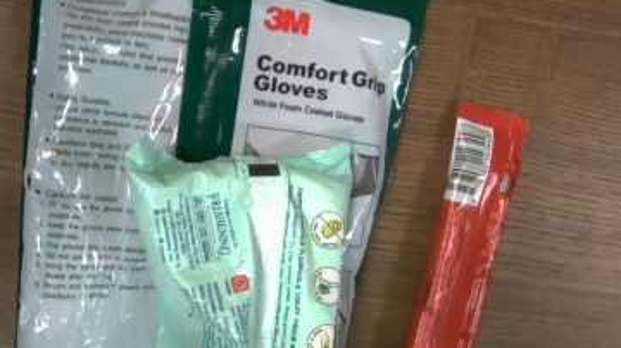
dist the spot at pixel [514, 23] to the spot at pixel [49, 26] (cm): 17.7
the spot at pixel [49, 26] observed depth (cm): 18.4
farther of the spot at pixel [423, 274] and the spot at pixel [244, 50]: spot at pixel [423, 274]
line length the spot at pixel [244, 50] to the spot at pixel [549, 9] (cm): 12.8
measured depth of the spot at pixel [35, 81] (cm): 18.3
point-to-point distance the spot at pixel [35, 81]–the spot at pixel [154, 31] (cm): 4.3
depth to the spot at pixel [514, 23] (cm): 23.6
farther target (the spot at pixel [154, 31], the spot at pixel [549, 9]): spot at pixel [549, 9]
